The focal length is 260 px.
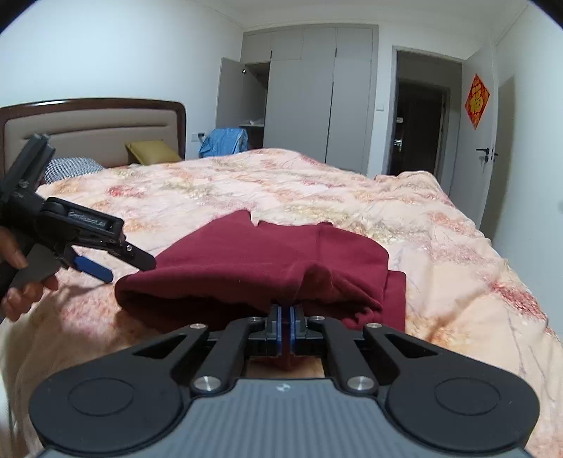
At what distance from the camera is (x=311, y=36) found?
7.939 feet

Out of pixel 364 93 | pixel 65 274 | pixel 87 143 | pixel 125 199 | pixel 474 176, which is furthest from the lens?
pixel 364 93

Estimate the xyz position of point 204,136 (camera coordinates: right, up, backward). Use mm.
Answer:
(-933, 1262, -2788)

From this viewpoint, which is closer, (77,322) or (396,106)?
(77,322)

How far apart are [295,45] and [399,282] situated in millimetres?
3343

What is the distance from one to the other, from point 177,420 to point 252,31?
3959 millimetres

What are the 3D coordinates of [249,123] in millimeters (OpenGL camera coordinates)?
(-476, 1672, -3316)

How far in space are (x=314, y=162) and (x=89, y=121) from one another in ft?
5.49

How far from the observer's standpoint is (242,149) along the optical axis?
2.83 metres

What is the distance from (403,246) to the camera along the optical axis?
44.3cm

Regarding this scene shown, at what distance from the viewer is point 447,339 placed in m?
0.22

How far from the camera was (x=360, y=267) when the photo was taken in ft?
0.89

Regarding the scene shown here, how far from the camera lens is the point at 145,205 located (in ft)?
1.97

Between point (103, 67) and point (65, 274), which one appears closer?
point (65, 274)

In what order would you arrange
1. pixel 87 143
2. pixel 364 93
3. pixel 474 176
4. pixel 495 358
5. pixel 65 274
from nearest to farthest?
pixel 495 358
pixel 65 274
pixel 87 143
pixel 474 176
pixel 364 93

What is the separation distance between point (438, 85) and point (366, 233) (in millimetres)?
3977

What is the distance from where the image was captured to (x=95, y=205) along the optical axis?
0.55m

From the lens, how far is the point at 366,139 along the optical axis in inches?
103.50

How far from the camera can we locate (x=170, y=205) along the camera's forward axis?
0.63 m

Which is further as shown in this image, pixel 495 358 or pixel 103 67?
pixel 103 67

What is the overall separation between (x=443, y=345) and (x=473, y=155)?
2415 millimetres

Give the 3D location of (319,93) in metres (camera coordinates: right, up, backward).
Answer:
(0.409, 1.734, -2.640)

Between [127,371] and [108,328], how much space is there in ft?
0.69
